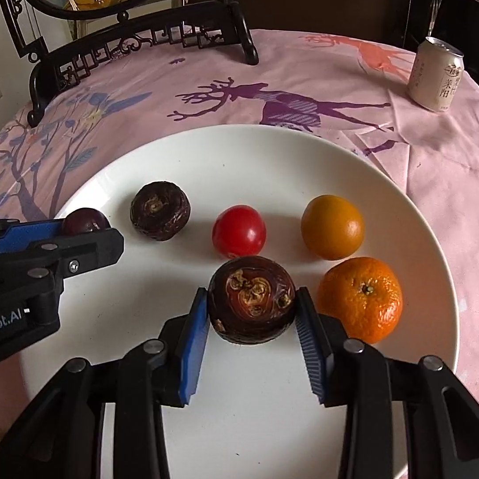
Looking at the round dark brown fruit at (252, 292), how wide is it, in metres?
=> 0.036 m.
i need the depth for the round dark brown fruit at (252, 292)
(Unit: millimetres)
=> 109 mm.
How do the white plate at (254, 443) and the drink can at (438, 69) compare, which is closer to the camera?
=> The white plate.
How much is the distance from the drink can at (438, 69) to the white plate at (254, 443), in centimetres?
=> 38.0 cm.
